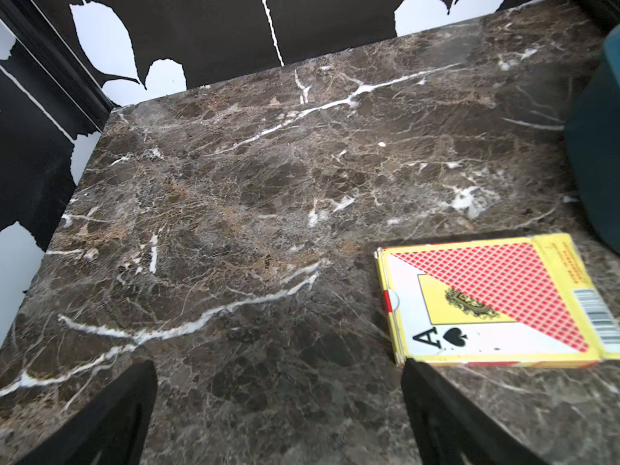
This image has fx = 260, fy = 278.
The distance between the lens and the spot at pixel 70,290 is 8.4 inches.
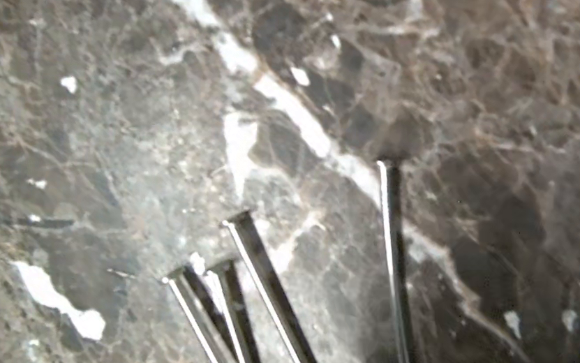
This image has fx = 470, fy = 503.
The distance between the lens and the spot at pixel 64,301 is 5.6 inches.
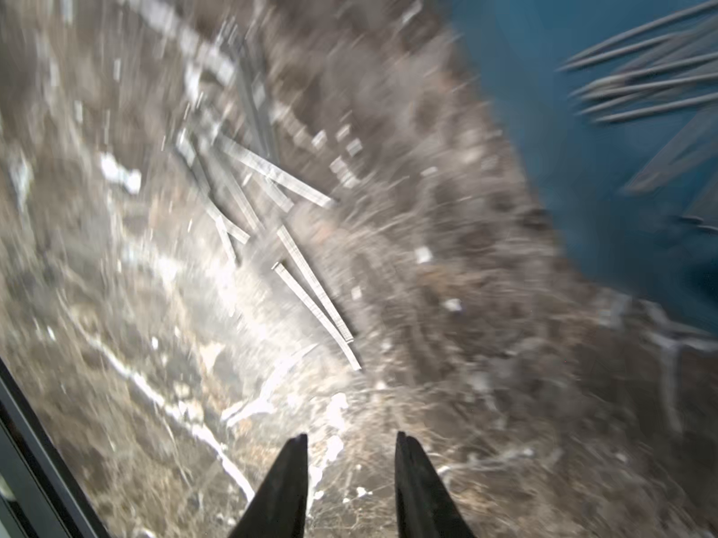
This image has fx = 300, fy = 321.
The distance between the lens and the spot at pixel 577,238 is 6.0 inches.
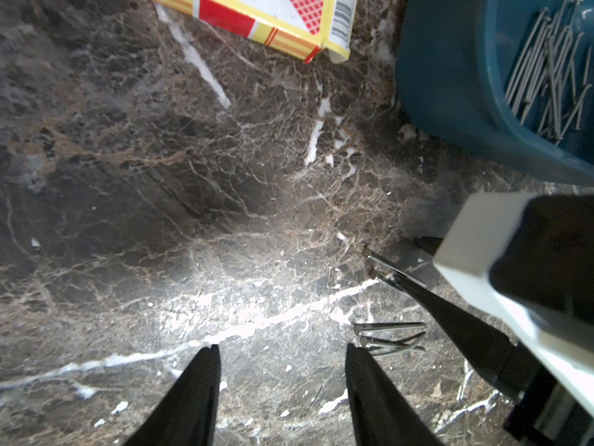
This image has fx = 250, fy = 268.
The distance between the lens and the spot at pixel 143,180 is 4.7 inches.
